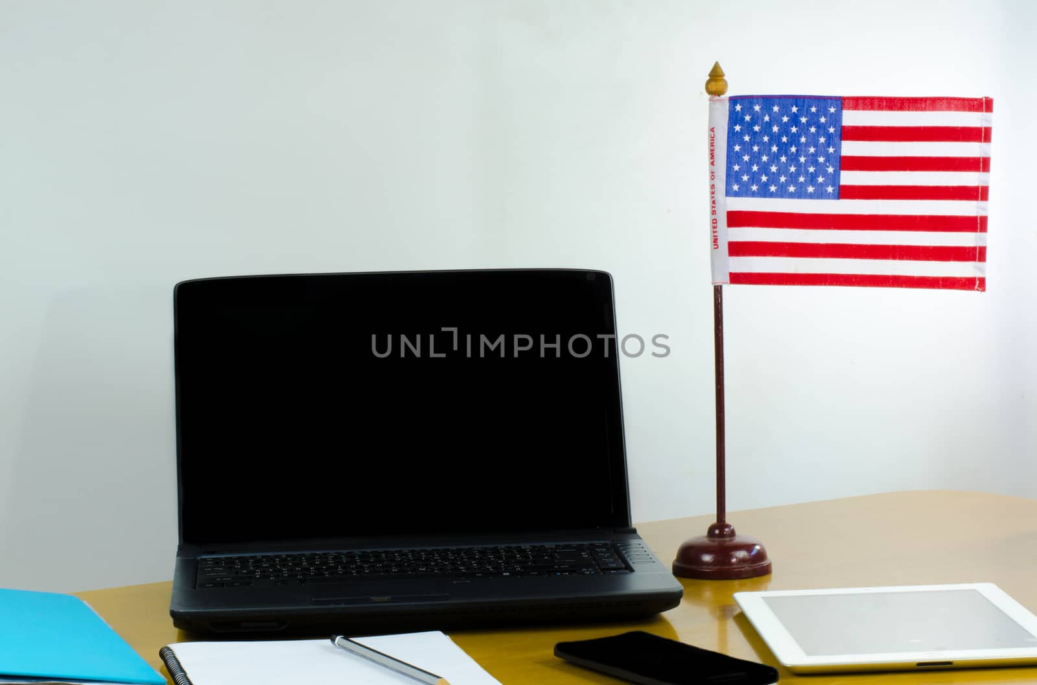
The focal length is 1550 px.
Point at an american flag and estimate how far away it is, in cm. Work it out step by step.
Position in the image: (850, 191)
Edge pixels: (711, 187), (985, 193)
Span in the image = sqrt((985 - 711)**2 + (193 - 187)**2) = 274 px
Physical span ~ 22.3 cm
Distance from the camera = focal length * physical span / span in the image = 1550 * 22.3 / 274 = 126.1 cm
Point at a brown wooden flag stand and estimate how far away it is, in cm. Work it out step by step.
Position in the image: (719, 536)
Edge pixels: (715, 67), (723, 577)
Span in the image = sqrt((723 - 715)**2 + (577 - 67)**2) = 510 px
Physical span ~ 38.5 cm
Distance from the camera = focal length * physical span / span in the image = 1550 * 38.5 / 510 = 117.0 cm
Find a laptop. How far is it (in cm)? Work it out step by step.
Position in the image: (402, 453)
Edge pixels: (179, 440), (622, 465)
Span in the image = sqrt((622 - 179)**2 + (465 - 440)**2) = 444 px
Physical span ~ 33.4 cm
Distance from the camera = focal length * physical span / span in the image = 1550 * 33.4 / 444 = 116.6 cm
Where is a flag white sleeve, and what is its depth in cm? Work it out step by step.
Position in the image: (718, 189)
Edge pixels: (718, 98), (720, 283)
Span in the image = sqrt((720 - 718)**2 + (283 - 98)**2) = 185 px
Physical span ~ 14.8 cm
Distance from the camera = focal length * physical span / span in the image = 1550 * 14.8 / 185 = 124.0 cm
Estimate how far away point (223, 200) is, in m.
1.45
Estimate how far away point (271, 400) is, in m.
1.16
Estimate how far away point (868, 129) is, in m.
1.26
